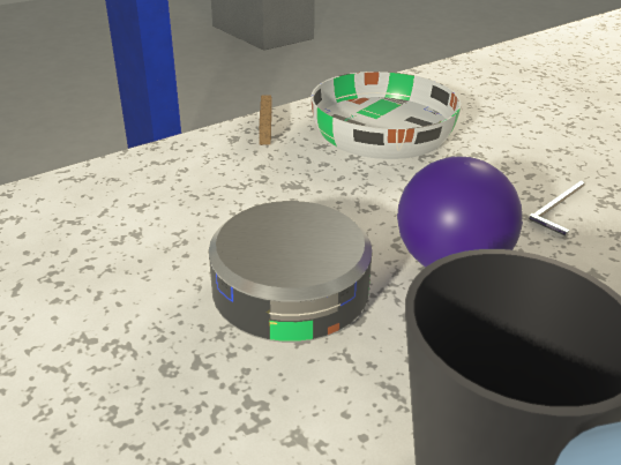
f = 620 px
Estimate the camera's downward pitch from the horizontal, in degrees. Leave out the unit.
35
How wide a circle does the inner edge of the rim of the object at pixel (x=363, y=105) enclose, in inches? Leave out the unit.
4.6
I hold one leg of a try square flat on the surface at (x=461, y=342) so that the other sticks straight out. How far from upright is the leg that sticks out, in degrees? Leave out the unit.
81
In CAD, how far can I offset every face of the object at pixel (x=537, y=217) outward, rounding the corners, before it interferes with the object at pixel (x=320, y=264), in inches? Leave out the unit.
5.0
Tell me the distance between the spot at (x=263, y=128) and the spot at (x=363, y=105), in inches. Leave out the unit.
4.1
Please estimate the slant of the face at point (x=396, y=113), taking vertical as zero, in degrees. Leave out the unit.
90
